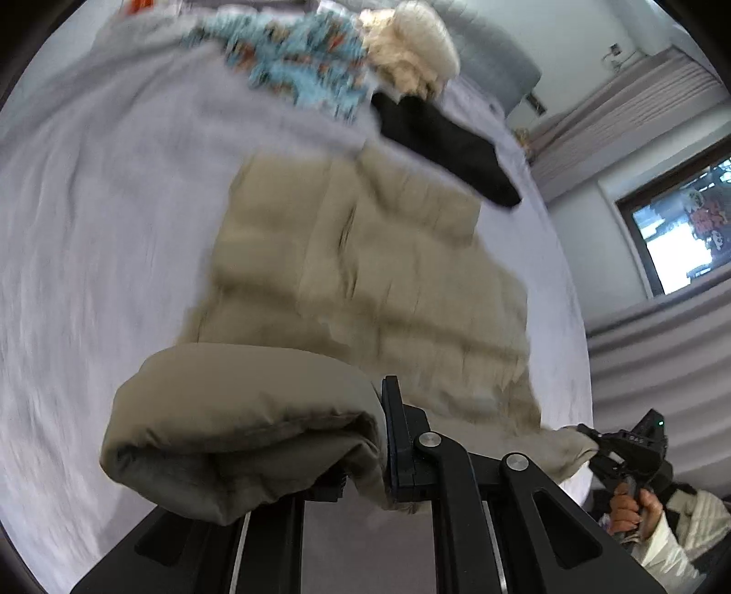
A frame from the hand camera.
Depth of the spot at 412,492 from the viewer in mm?
=> 63 millimetres
Which of the two, the spot at 463,317 or the spot at 329,429, is further from the camera?
=> the spot at 463,317
farther from camera: the spot at 422,122 or the spot at 358,417?
=> the spot at 422,122
Work out how far the spot at 518,392 is from the camera's viewpoint. I need it in mm.
=> 439 millimetres
Measure how far the spot at 422,122 and the spot at 329,429 are from each other. I need it in mm.
=> 660 millimetres
From where this photo was taken, how far away is the spot at 315,251 in mm?
=> 318 millimetres
Please compute the straight-line distance between the spot at 315,251 and the spot at 518,392. I need it in mm.
=> 410 millimetres
